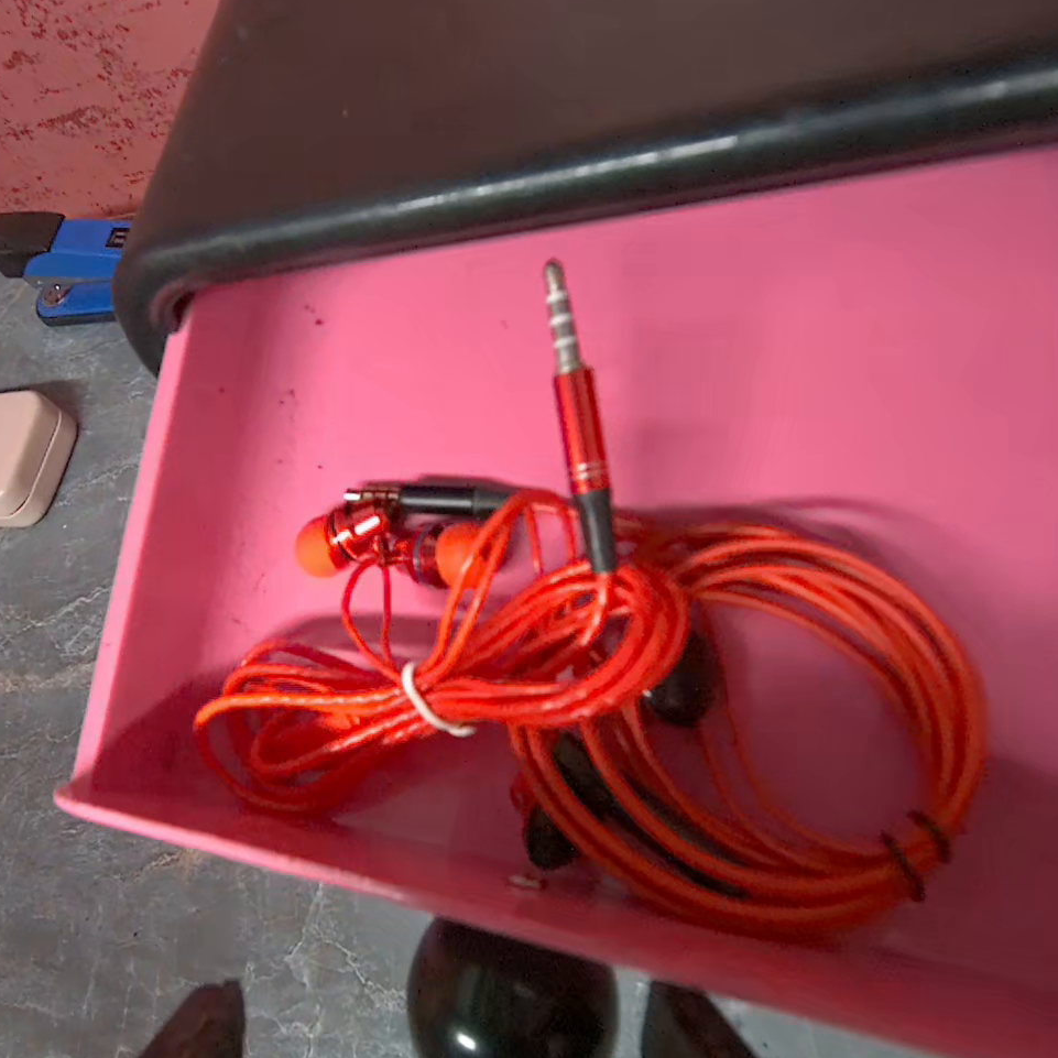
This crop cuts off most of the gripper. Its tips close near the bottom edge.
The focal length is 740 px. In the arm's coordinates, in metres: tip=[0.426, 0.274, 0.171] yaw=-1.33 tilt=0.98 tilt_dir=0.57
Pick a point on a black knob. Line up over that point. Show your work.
Black knob: pixel (514, 1012)
Going straight down, the gripper lands at: (482, 1022)
Gap right in the image ≈ 0.005 m
Gap up in the image ≈ 0.002 m
Image right, in the arm's axes = (cos(yaw), sin(yaw)) = (cos(-1.33), sin(-1.33)) = (0.238, -0.971)
Image up, in the arm's axes = (-sin(yaw), cos(yaw)) = (0.971, 0.238)
Move = gap right × image right + gap up × image up = 0.005 × (0.238, -0.971) + 0.002 × (0.971, 0.238) = (0.003, -0.004) m
Target = tip + move = (0.426, 0.274) + (0.003, -0.004) = (0.429, 0.270) m
Distance to move = √(0.003² + (-0.004)²) = 0.005 m
Lined up to begin with (within 0.02 m)? 0.005 < 0.02, so yes
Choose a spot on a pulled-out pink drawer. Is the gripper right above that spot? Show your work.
Pulled-out pink drawer: pixel (1043, 364)
Going straight down, the gripper lands at: (482, 1022)
Gap right in the image ≈ 0.090 m
Gap up in the image ≈ 0.083 m
Image right, in the arm's axes = (cos(yaw), sin(yaw)) = (cos(-1.33), sin(-1.33)) = (0.238, -0.971)
Image up, in the arm's axes = (-sin(yaw), cos(yaw)) = (0.971, 0.238)
Move = gap right × image right + gap up × image up = 0.090 × (0.238, -0.971) + 0.083 × (0.971, 0.238) = (0.102, -0.068) m
Target = tip + move = (0.426, 0.274) + (0.102, -0.068) = (0.528, 0.206) m
Distance to move = √(0.102² + (-0.068)²) = 0.123 m
Lined up (within 0.02 m)? 0.123 ≥ 0.02, so no
